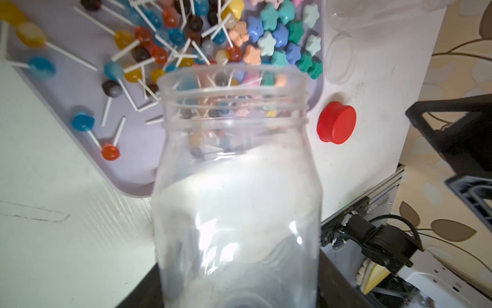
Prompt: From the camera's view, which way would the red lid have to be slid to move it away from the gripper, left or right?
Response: right

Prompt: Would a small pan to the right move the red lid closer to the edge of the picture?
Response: no

